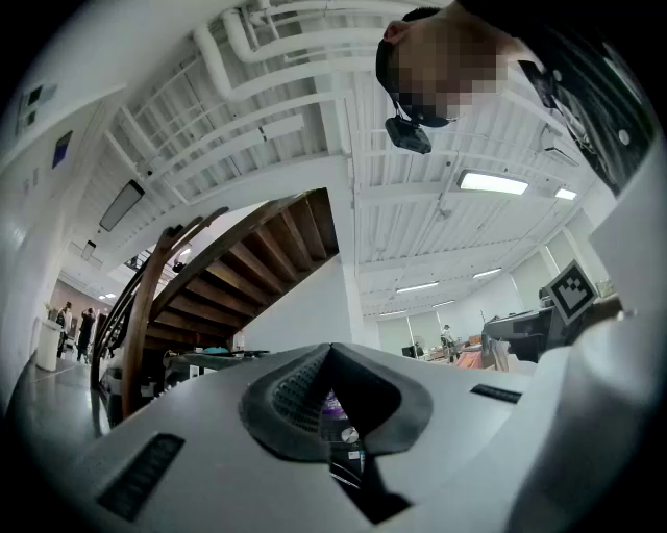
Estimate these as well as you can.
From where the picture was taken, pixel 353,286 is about 274 cm away.
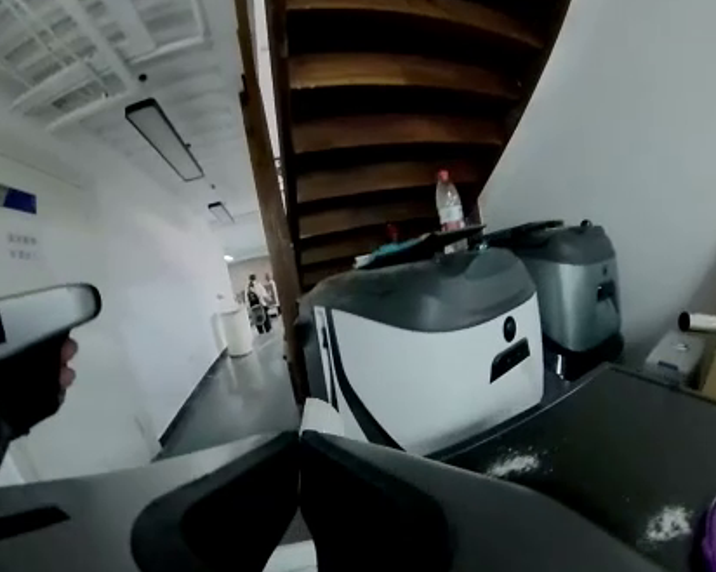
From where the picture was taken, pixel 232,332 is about 377 cm away.
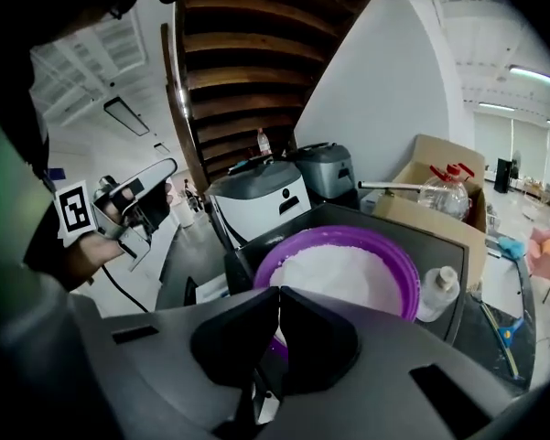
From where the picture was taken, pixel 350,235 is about 18 cm away.
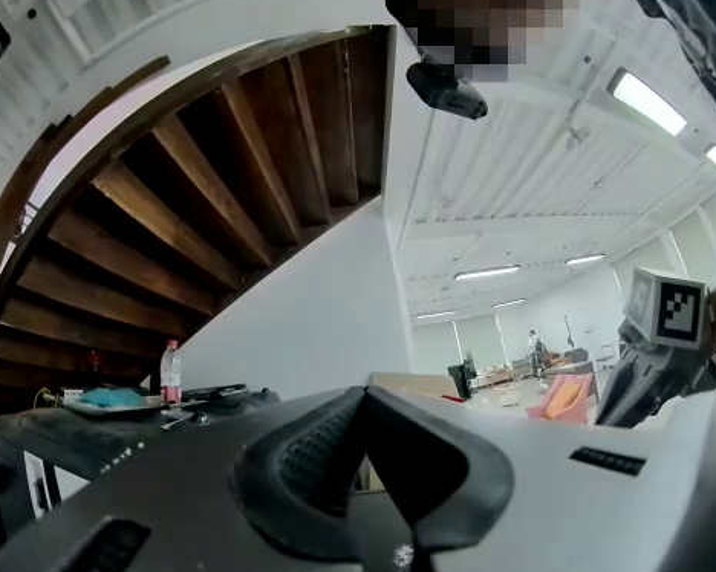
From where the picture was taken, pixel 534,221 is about 251 cm away.
